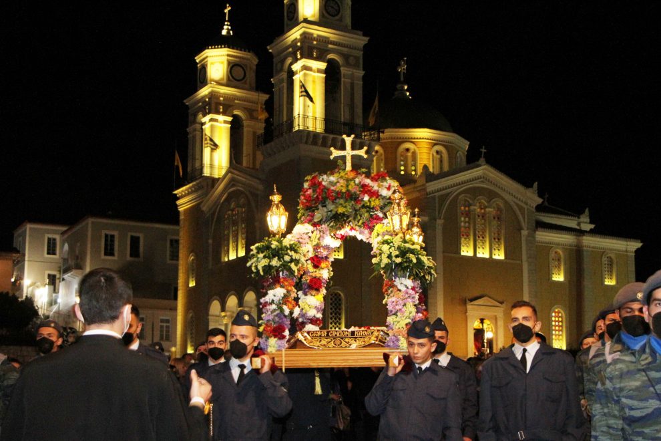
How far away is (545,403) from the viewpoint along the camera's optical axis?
831cm

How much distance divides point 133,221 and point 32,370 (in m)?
57.6

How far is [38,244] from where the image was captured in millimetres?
67688

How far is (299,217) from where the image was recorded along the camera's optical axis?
17234 millimetres

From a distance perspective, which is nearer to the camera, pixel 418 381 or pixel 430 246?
pixel 418 381

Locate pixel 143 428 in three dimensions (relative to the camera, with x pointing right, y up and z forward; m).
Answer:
(-0.84, -0.93, 4.30)

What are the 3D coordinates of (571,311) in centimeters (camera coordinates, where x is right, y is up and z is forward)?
(1217, -457, 4847)

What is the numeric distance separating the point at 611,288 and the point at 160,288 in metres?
27.2

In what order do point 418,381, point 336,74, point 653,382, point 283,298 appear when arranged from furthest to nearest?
1. point 336,74
2. point 283,298
3. point 418,381
4. point 653,382

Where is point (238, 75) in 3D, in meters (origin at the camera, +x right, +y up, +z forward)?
(-4.77, 7.49, 49.44)

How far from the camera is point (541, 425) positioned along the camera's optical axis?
8289 millimetres

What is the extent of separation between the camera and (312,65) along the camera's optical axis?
131 feet

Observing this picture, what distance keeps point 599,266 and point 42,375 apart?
48625 mm

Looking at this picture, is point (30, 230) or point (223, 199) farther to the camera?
point (30, 230)

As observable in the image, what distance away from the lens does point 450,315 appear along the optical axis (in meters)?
42.2

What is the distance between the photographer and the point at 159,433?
4.36m

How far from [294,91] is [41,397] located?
36665 millimetres

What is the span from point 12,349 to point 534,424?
32607 mm

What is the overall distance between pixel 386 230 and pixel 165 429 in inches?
483

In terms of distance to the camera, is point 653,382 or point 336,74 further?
point 336,74

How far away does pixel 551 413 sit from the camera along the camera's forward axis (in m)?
8.31

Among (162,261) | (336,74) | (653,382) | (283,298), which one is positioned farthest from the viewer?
(162,261)

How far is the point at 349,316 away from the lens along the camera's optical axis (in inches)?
1567
